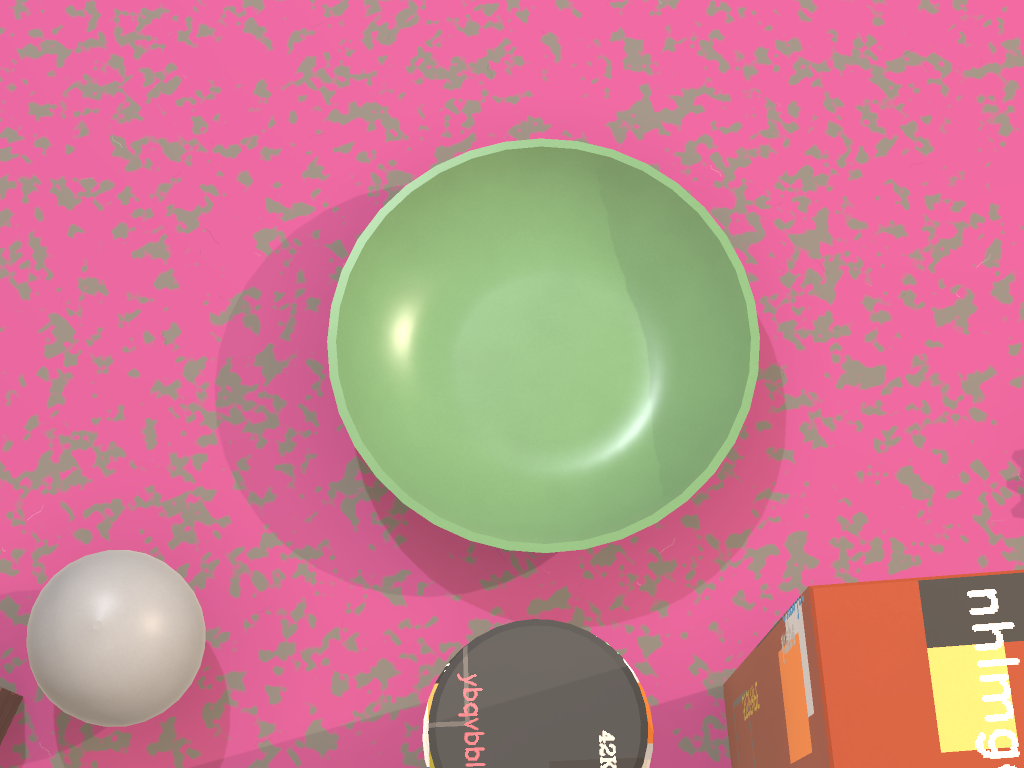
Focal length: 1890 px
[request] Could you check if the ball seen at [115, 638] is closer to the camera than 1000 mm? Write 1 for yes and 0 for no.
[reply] 1
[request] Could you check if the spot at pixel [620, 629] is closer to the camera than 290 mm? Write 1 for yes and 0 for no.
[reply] 0
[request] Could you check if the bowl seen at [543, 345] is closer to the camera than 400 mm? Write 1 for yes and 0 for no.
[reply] 0
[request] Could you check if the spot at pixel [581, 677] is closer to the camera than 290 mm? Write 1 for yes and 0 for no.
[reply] 0
